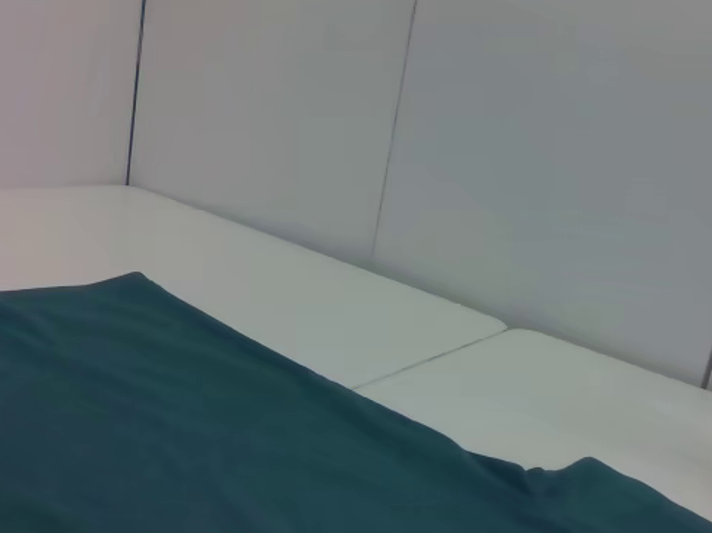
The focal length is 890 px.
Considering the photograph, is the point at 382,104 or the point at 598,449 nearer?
the point at 598,449

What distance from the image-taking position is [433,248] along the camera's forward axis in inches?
37.58

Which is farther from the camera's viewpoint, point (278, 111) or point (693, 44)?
point (278, 111)

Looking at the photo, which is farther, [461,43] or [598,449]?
[461,43]

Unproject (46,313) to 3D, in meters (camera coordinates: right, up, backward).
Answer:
(-0.234, -0.036, -0.684)

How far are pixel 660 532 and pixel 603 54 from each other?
1.564 ft

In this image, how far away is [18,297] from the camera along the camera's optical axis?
2.320 feet

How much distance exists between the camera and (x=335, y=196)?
101.5 centimetres

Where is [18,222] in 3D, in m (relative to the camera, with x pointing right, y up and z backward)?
(-0.343, 0.044, -0.924)

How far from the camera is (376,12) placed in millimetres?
958

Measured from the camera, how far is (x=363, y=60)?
97.4 centimetres

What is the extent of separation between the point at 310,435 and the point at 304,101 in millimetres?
546

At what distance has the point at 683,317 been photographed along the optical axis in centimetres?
81.8

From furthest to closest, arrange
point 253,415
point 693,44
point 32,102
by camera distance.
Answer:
1. point 32,102
2. point 693,44
3. point 253,415

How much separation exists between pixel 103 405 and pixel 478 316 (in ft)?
1.452

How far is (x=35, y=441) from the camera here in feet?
1.645

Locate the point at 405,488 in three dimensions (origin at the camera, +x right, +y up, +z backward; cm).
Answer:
(2.9, -13.0, -51.8)

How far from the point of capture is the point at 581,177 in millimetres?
856

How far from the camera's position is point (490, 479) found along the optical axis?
0.541 meters

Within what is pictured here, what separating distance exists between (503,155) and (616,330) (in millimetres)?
207

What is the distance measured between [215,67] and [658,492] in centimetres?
73.8

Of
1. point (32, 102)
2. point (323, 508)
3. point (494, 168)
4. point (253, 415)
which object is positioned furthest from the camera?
point (32, 102)

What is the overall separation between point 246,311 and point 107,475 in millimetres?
313
